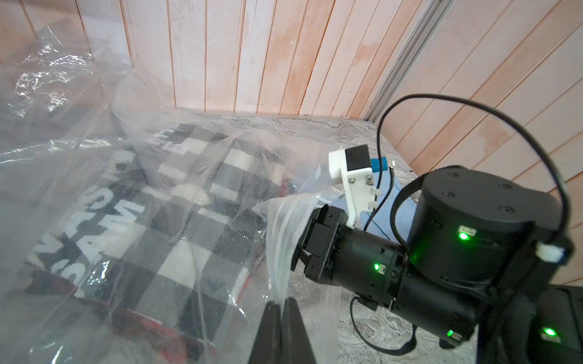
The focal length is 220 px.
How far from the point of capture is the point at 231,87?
538 millimetres

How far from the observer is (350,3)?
0.510m

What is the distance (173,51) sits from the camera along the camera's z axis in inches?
17.44

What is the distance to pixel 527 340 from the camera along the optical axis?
0.133m

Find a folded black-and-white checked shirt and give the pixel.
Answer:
(183, 222)

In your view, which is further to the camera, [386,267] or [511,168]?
[511,168]

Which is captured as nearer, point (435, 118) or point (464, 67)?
point (464, 67)

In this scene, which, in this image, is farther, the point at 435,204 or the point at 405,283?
the point at 405,283

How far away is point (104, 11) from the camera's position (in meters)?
0.365

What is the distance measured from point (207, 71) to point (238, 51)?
0.081 meters

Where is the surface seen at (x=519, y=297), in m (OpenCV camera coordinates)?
(0.130, 0.062, 0.131)

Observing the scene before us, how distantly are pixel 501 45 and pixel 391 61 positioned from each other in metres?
0.237

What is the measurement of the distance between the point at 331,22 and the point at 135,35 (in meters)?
0.416

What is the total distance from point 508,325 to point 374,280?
0.257 feet

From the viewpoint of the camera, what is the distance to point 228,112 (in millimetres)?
576

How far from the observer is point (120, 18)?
379 mm

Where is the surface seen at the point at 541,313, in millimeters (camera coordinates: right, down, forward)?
(139, 68, 128)

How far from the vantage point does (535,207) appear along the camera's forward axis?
0.429 feet
